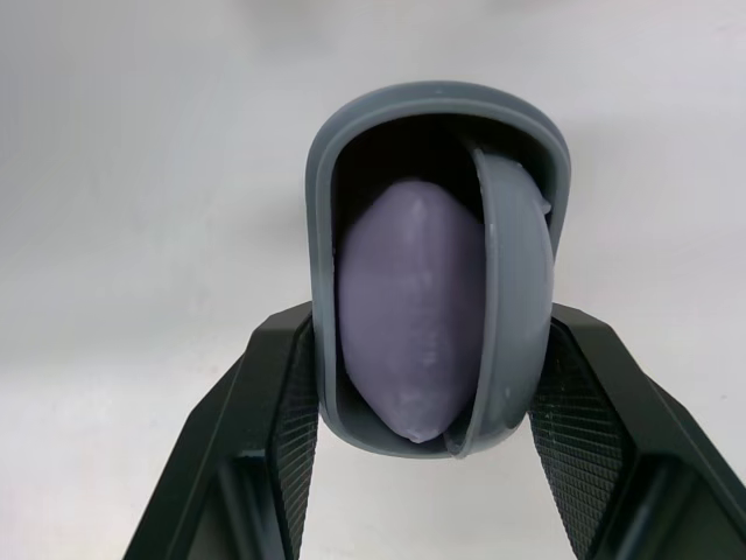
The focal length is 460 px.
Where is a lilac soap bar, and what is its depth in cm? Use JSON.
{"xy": [410, 265], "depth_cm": 6.5}
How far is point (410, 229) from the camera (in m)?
0.065
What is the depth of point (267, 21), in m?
0.137
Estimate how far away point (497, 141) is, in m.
0.070
